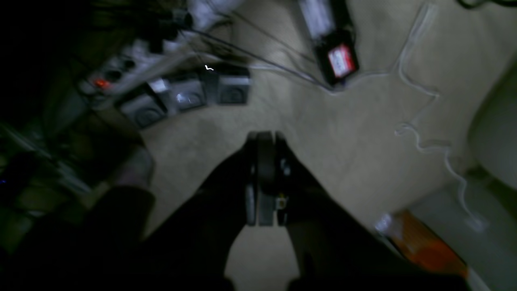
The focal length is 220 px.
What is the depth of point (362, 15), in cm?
67.7
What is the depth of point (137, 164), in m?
0.696
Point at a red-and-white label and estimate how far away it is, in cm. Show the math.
Position in the image: (340, 55)
Edge pixels: (336, 46), (346, 74)
Span in pixels = √((346 - 336)² + (74 - 46)²) = 30 px
Real span ≈ 8.3 cm
Depth = focal length · real span / span in pixels = 220 · 8.3 / 30 = 60.9 cm
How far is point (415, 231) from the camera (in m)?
1.180
